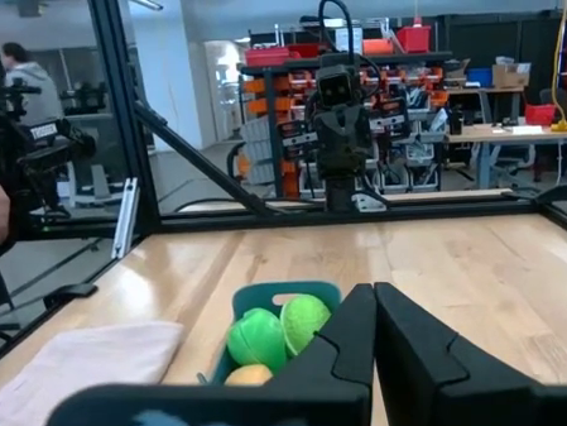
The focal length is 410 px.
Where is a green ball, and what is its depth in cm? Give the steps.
Pixel: (255, 341)
Edges: (228, 331), (282, 344)
Size in the image = √((282 − 228)² + (344 − 331)²) = 56 px
Real size ≈ 4.6 cm
Distance = focal length × real size / size in the image = 410 × 4.6 / 56 = 33.7 cm
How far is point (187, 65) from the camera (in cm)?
463.5
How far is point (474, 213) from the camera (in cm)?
73.4
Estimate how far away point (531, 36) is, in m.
3.49
